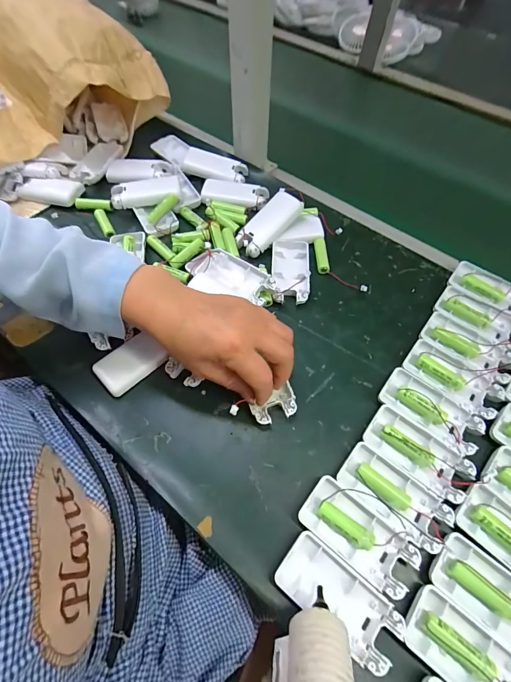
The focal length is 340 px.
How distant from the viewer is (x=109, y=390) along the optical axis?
1.120 feet

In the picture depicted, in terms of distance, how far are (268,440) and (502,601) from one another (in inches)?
8.37

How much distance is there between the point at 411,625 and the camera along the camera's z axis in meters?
0.252

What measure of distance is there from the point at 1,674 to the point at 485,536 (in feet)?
1.099

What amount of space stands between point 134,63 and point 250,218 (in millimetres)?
290

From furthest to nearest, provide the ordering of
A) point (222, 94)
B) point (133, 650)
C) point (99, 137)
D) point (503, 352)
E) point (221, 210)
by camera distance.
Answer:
point (222, 94)
point (99, 137)
point (221, 210)
point (503, 352)
point (133, 650)

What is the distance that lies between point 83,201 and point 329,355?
0.390m

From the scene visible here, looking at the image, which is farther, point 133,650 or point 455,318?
point 455,318

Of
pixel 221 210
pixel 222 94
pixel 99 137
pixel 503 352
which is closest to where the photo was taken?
pixel 503 352

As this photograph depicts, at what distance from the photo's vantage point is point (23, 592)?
183mm

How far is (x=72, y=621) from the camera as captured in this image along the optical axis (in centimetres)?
21.6

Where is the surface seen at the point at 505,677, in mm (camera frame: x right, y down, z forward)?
(180, 242, 245)

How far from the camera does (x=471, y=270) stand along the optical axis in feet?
1.340

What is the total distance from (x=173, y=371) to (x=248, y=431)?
9.9cm

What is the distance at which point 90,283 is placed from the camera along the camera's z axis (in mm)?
282

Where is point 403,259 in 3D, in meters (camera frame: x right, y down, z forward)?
(0.189, -0.105, 0.436)

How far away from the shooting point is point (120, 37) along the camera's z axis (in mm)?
471

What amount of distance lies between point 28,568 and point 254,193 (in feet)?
1.503

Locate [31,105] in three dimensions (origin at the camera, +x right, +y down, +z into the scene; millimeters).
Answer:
(-314, -331, 479)

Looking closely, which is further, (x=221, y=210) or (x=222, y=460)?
(x=221, y=210)

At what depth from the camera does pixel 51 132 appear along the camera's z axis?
506mm

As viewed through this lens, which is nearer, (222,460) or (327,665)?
(327,665)

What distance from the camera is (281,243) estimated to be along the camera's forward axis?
17.28 inches
